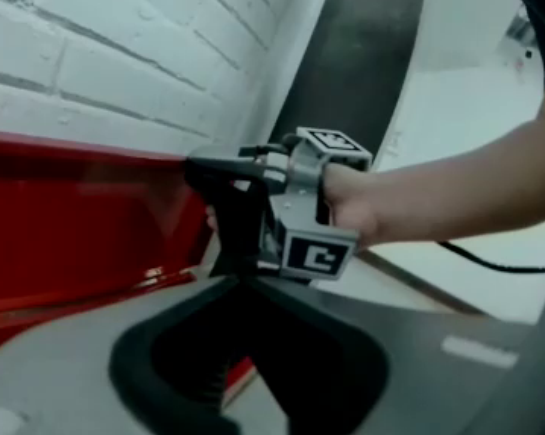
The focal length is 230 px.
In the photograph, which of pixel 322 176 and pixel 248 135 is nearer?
pixel 322 176

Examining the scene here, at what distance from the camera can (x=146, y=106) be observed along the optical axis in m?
0.219

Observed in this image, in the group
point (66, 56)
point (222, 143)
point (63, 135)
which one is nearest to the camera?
point (66, 56)

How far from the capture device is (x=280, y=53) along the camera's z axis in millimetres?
352

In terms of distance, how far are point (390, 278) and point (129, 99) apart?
3.312 metres

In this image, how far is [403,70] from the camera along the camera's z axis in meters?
0.317

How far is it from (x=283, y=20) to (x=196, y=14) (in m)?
0.202

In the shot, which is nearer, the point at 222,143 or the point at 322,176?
the point at 322,176

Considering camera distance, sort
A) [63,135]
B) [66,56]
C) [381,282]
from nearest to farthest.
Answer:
[66,56]
[63,135]
[381,282]

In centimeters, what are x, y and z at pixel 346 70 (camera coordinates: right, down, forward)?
(14.1, -24.8, 34.8)

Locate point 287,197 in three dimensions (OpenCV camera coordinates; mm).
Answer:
(13, -16, 192)

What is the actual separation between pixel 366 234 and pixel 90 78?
0.292 m

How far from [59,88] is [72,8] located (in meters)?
0.077

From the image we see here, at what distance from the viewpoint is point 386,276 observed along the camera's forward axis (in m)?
2.946

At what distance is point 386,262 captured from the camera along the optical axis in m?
2.952

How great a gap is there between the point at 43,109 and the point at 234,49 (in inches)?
10.63

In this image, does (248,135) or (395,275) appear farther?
(395,275)

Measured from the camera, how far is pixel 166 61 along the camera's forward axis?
0.205m

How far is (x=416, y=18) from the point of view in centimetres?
28.8

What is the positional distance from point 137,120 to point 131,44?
3.47 inches

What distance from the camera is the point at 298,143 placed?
0.232m

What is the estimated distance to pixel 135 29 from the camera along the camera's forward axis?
154mm

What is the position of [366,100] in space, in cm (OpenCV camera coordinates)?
(16.5, -18.6, 34.6)
